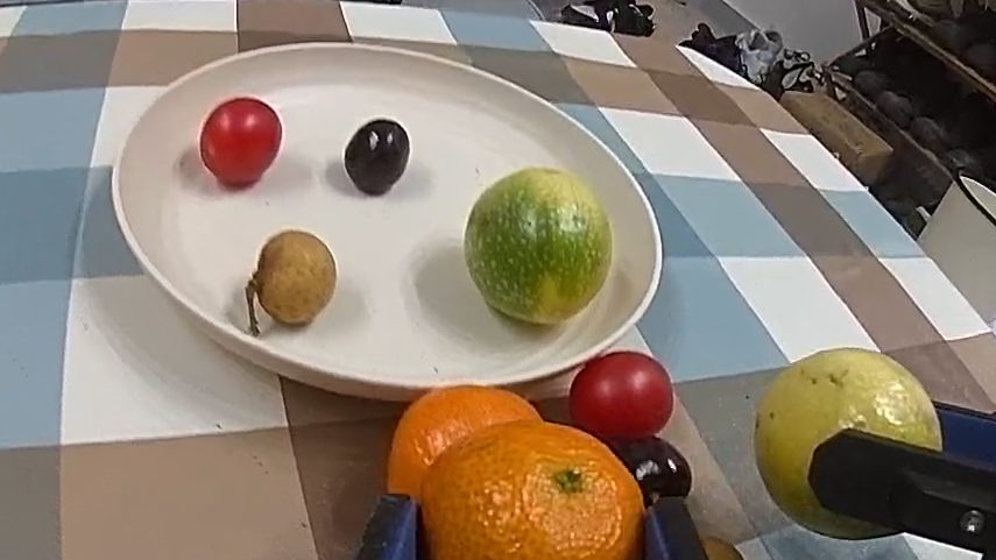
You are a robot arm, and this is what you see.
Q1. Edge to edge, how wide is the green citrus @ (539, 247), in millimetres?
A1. Something like 47 millimetres.

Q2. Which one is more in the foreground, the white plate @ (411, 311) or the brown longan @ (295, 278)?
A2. The brown longan is in front.

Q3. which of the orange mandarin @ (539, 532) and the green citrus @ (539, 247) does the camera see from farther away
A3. The green citrus is further away.

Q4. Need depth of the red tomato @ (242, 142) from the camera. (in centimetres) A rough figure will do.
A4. It's about 23 centimetres away.

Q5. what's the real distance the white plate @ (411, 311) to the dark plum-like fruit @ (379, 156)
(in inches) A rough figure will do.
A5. They're about 3 inches apart.

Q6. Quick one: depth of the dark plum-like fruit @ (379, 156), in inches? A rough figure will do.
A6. Approximately 10 inches.

